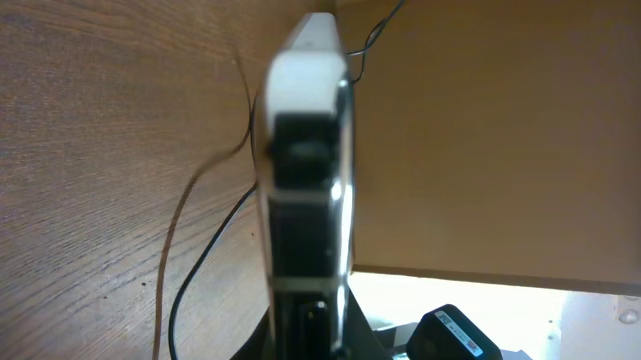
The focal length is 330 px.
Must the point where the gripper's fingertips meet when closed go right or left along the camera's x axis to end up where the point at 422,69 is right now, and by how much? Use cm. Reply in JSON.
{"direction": "right", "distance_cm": 24.6}

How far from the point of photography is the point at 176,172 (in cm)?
26.4

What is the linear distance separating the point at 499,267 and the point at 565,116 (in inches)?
16.19

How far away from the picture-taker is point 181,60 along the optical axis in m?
0.274

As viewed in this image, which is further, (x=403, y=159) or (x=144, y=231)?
(x=403, y=159)

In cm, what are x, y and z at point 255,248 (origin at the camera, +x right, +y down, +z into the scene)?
(-7.8, 8.2, 39.0)

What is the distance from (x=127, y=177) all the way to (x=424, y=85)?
2.399 ft

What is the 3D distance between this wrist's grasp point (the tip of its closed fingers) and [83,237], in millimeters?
164

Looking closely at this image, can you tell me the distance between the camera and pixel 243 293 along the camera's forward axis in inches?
14.22

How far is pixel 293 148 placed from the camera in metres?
0.049

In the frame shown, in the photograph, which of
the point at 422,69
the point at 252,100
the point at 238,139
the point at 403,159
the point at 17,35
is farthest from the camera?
the point at 403,159

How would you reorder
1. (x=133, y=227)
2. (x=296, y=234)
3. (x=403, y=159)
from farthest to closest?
1. (x=403, y=159)
2. (x=133, y=227)
3. (x=296, y=234)

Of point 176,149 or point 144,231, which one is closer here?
point 144,231

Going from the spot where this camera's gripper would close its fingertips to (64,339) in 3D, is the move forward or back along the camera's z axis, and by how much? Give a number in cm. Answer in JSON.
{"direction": "forward", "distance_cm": 7.9}

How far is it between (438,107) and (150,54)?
0.702m

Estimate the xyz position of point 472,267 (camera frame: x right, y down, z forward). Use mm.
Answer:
(418, 241, 894)

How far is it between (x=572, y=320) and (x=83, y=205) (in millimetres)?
3084

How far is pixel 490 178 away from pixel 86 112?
0.838m

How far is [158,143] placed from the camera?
24.6 cm

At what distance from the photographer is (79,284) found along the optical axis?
0.183 meters

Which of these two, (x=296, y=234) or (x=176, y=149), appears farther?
(x=176, y=149)

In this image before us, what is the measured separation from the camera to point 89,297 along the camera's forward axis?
189mm

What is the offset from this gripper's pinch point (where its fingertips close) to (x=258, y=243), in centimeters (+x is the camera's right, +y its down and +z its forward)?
(-7.5, 4.4, 30.4)

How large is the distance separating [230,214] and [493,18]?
0.708m

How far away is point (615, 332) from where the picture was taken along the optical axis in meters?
2.246

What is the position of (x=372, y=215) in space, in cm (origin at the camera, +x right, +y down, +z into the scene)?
(14.8, 10.2, 94.7)

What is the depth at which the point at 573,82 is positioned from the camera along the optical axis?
69.0 cm
